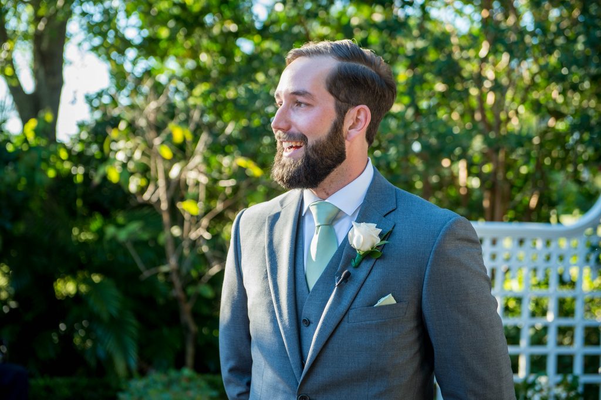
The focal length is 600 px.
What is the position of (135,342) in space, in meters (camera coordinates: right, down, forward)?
(-1.45, 1.25, 5.27)

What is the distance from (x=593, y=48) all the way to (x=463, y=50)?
4.43ft

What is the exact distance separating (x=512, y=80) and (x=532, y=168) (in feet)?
3.20

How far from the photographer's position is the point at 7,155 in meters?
5.09

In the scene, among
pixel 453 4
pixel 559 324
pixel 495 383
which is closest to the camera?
pixel 495 383

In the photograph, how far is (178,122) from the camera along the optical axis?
539cm

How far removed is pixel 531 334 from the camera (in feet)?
21.1

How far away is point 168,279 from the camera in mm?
6004

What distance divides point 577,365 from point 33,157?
4.66 metres

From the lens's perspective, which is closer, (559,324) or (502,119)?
(559,324)

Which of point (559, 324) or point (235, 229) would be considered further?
point (559, 324)

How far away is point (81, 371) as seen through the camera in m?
5.75

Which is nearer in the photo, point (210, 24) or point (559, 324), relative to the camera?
point (559, 324)

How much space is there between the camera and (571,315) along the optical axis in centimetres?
654

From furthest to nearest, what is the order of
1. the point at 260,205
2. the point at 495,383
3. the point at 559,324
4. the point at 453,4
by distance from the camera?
the point at 453,4 > the point at 559,324 > the point at 260,205 > the point at 495,383

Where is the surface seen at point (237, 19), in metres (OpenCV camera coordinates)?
(-0.59, -1.68, 5.59)

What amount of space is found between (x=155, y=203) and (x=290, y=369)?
434cm

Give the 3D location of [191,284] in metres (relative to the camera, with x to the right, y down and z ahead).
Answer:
(-1.10, 0.85, 6.06)

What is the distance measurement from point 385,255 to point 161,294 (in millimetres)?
4467

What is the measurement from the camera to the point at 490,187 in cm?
640

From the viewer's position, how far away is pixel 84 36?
5676 millimetres

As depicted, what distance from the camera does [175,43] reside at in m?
5.88

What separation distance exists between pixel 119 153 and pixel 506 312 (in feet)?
15.3
